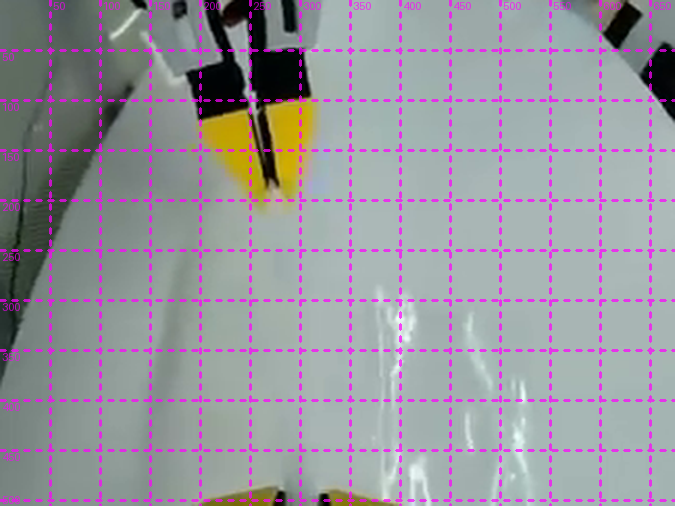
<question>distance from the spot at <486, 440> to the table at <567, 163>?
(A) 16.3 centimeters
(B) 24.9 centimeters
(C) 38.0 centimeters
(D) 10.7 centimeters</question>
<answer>(C)</answer>
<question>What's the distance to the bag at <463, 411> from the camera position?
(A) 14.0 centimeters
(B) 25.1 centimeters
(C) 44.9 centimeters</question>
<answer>(B)</answer>
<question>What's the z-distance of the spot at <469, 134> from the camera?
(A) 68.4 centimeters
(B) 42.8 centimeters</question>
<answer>(B)</answer>
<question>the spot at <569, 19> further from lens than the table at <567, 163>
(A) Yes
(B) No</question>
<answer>(A)</answer>
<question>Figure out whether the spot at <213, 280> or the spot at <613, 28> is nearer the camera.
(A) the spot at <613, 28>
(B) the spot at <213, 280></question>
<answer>(B)</answer>
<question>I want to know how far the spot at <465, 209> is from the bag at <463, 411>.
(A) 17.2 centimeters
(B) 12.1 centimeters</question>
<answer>(A)</answer>
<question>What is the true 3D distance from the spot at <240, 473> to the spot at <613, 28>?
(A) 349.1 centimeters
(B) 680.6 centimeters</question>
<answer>(A)</answer>
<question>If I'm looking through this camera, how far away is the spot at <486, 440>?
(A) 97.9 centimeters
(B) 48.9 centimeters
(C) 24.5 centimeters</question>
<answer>(C)</answer>
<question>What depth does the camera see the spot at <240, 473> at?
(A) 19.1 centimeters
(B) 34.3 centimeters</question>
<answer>(A)</answer>
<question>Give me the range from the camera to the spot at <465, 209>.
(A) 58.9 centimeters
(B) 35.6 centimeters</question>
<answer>(B)</answer>
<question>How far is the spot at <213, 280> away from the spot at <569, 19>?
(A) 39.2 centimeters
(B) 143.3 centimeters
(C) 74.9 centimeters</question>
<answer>(B)</answer>
